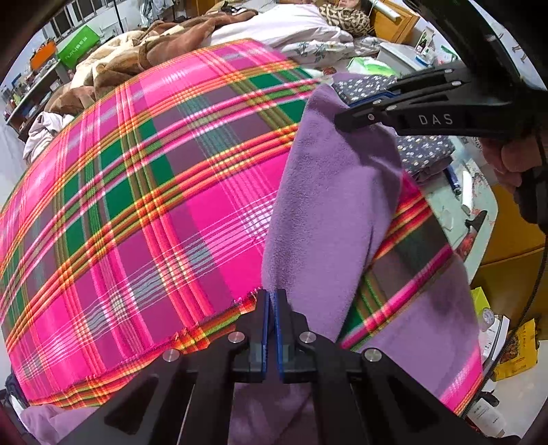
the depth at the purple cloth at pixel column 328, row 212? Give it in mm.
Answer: 155 mm from the camera.
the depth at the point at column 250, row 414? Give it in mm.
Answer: 121 mm from the camera.
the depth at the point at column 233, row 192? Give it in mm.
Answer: 177 mm from the camera.
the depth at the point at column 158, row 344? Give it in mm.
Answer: 139 mm from the camera.
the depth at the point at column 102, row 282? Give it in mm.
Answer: 149 mm from the camera.
